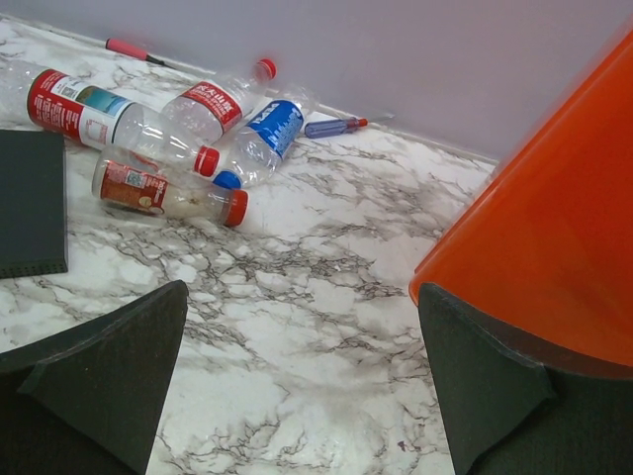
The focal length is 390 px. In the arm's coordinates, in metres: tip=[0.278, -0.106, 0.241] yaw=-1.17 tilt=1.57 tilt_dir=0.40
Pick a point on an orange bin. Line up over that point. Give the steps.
Orange bin: pixel (537, 254)
Going straight down, the gripper lands at: (211, 433)
Offset right in the image ≈ 0.236 m
Offset up in the image ≈ 0.127 m
Image right, in the arm's axes = (cos(yaw), sin(yaw)) = (cos(-1.17), sin(-1.17)) = (0.390, -0.921)
Image up, in the arm's axes = (-sin(yaw), cos(yaw)) = (0.921, 0.390)
Move = offset right · image right + offset up · image up = 0.236 · (0.390, -0.921) + 0.127 · (0.921, 0.390) = (0.209, -0.168) m
New position = tip + move = (0.278, -0.106) + (0.209, -0.168) = (0.487, -0.274) m
Distance to move = √(0.209² + (-0.168)²) = 0.268 m
Lined up to begin with (within 0.02 m)? 0.268 ≥ 0.02, so no
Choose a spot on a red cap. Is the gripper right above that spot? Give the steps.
Red cap: pixel (238, 203)
Going straight down, the gripper lands at: (211, 433)
Offset right in the image ≈ -0.015 m, ignoring height (the point only appears right of the landing spot because of the viewpoint)
Offset up in the image ≈ 0.217 m
Image right, in the arm's axes = (cos(yaw), sin(yaw)) = (cos(-1.17), sin(-1.17)) = (0.390, -0.921)
Image up, in the arm's axes = (-sin(yaw), cos(yaw)) = (0.921, 0.390)
Move = offset right · image right + offset up · image up = -0.015 · (0.390, -0.921) + 0.217 · (0.921, 0.390) = (0.194, 0.098) m
New position = tip + move = (0.278, -0.106) + (0.194, 0.098) = (0.472, -0.008) m
Distance to move = √(0.194² + 0.098²) = 0.217 m
Lined up (within 0.02 m)? 0.217 ≥ 0.02, so no
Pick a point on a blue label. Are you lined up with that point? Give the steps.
Blue label: pixel (278, 124)
Going straight down, the gripper lands at: (211, 433)
Offset right in the image ≈ 0.014 m
Offset up in the image ≈ 0.361 m
Image right, in the arm's axes = (cos(yaw), sin(yaw)) = (cos(-1.17), sin(-1.17)) = (0.390, -0.921)
Image up, in the arm's axes = (-sin(yaw), cos(yaw)) = (0.921, 0.390)
Move = offset right · image right + offset up · image up = 0.014 · (0.390, -0.921) + 0.361 · (0.921, 0.390) = (0.338, 0.128) m
New position = tip + move = (0.278, -0.106) + (0.338, 0.128) = (0.616, 0.022) m
Distance to move = √(0.338² + 0.128²) = 0.361 m
Lined up (within 0.02 m)? 0.361 ≥ 0.02, so no
